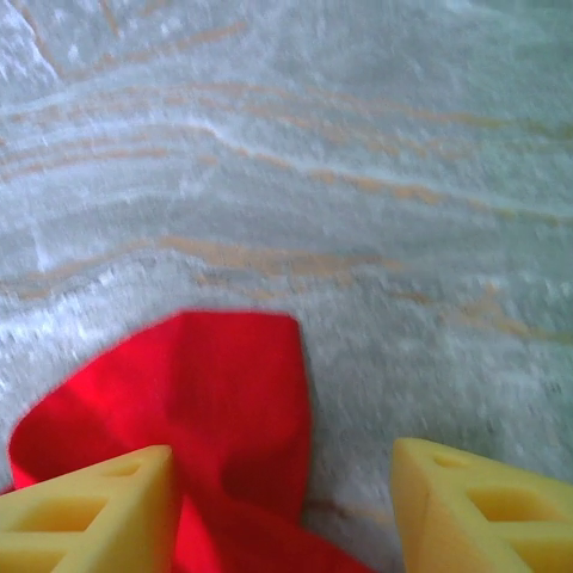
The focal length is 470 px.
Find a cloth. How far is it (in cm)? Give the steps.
Pixel: (210, 384)
Endpoints: (10, 442), (309, 442)
Apparent size = 309 - 10 = 299 px
Real size ≈ 7.2 cm
Distance from the camera = focal length × real size / apparent size = 470 × 7.2 / 299 = 11.3 cm
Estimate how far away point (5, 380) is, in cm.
12.1
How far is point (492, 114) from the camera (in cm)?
10.2
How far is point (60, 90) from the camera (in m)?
0.124
